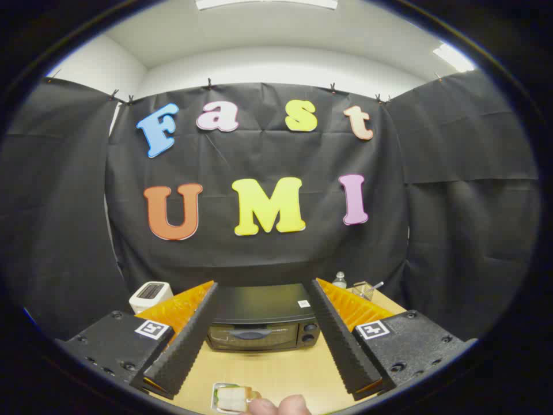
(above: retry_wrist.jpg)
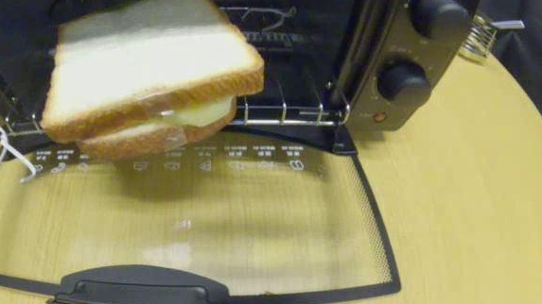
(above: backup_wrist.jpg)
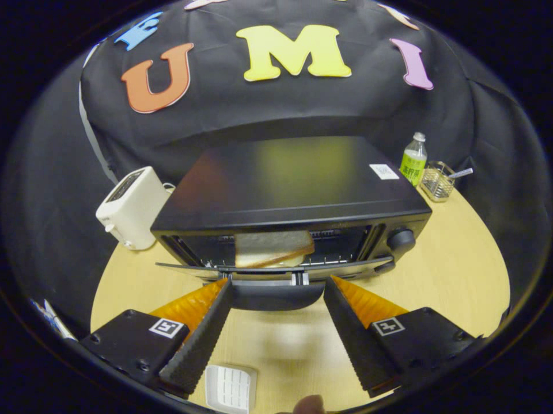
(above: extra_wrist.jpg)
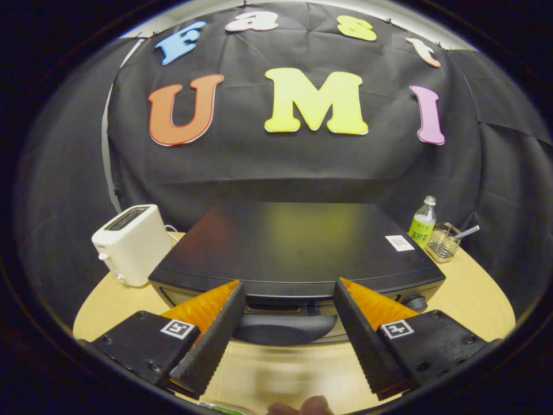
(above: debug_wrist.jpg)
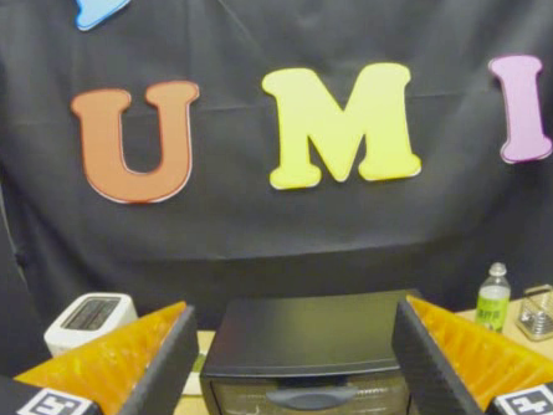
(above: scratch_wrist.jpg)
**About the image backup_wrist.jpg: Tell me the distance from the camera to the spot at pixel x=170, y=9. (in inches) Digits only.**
6.1

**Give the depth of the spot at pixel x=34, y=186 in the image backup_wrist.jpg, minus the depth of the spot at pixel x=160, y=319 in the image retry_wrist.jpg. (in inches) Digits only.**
4.0

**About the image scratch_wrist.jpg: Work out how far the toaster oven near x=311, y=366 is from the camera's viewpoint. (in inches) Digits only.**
18.9

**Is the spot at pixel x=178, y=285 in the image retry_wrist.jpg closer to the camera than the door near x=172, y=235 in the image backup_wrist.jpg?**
No

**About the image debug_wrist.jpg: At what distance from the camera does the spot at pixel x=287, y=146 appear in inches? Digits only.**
23.0

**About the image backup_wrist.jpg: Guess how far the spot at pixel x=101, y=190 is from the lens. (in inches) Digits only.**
7.2

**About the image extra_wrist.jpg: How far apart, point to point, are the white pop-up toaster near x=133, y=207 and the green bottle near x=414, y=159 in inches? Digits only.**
27.1

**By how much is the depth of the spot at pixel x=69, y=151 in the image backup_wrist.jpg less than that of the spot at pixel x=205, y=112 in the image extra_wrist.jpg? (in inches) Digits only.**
13.6

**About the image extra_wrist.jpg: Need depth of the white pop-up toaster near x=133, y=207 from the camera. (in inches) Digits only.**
13.3

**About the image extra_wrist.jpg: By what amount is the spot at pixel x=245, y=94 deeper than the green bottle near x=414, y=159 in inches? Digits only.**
6.6

